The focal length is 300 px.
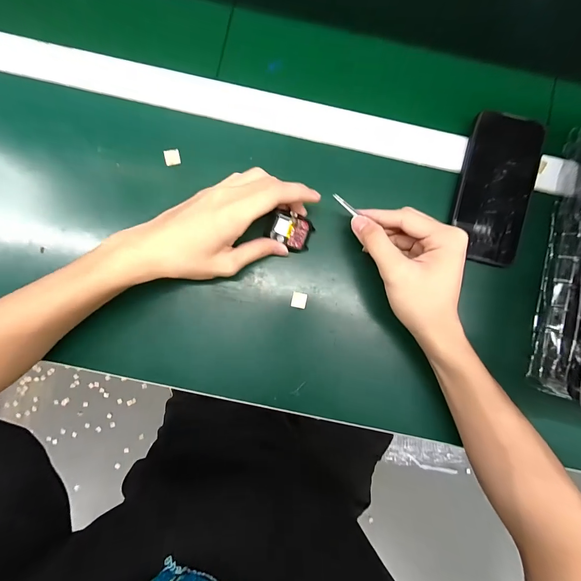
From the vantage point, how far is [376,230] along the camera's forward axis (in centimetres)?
27.0

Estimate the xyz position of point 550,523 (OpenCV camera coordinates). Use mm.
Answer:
(231, 207, 264)

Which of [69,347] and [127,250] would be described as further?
[69,347]

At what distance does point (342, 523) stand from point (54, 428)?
1071mm

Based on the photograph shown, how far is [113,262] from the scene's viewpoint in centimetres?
26.1

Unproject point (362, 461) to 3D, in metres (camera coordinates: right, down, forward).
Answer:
(0.118, 0.281, 0.487)

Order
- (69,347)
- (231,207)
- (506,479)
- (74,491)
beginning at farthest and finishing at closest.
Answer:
(74,491)
(69,347)
(506,479)
(231,207)

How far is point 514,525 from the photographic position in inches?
11.40

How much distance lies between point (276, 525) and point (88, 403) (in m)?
0.902

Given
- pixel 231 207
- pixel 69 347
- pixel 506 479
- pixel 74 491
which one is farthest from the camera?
pixel 74 491

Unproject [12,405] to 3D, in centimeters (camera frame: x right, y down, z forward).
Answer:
(-95.4, 39.6, 102.0)

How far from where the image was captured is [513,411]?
0.910ft

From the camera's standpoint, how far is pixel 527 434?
0.906ft

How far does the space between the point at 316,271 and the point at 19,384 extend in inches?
48.68

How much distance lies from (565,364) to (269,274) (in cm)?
29.5

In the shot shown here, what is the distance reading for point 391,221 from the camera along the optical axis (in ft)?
0.911

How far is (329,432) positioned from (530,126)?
1.630 feet

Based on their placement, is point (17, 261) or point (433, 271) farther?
point (17, 261)

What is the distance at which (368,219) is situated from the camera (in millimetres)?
282

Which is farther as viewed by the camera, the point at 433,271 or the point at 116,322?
the point at 116,322

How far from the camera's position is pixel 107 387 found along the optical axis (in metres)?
1.045

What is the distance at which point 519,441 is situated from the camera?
0.274 metres

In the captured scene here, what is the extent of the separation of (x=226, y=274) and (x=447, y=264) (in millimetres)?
202
